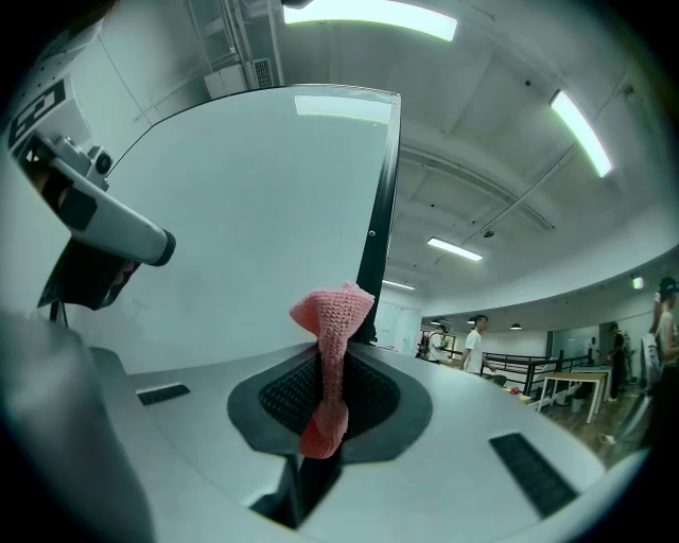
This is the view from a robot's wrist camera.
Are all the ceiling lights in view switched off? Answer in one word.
No
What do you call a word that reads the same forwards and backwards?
A palindrome
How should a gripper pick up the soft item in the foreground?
Pinch it gently around its gathered middle and lift it slowly so it doesn't slip.
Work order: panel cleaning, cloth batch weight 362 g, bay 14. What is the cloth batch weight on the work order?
The cloth batch weight is 362 g.
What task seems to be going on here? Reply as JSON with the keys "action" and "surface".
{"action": "wiping or cleaning with a held cloth", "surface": "large smooth white panel"}
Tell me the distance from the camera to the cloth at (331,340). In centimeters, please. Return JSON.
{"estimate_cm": 8.0}
